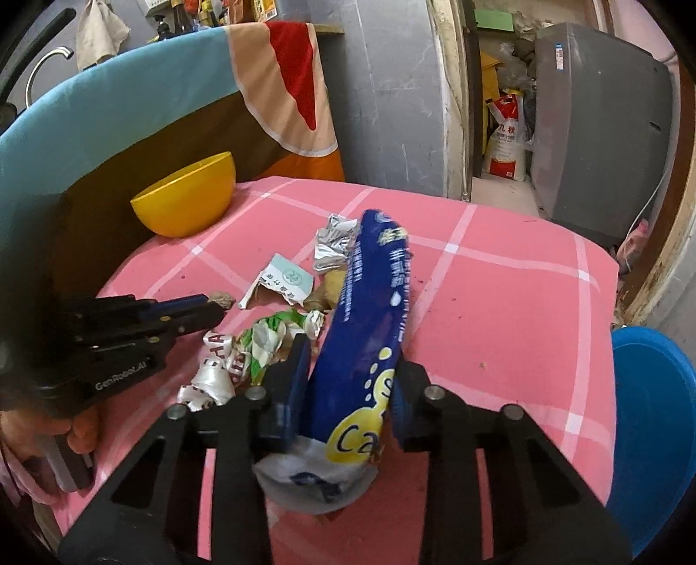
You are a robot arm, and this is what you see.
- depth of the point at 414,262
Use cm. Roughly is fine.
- Approx. 19 cm
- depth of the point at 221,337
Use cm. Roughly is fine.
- Approx. 13 cm
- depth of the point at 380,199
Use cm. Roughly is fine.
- Approx. 25 cm
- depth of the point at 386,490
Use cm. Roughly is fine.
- Approx. 8 cm
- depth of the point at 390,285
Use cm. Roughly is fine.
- Approx. 11 cm
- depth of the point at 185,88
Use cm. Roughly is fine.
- Approx. 23 cm
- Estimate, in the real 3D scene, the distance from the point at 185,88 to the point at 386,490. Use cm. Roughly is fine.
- Approx. 42 cm
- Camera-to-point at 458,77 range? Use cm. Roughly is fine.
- Approx. 40 cm
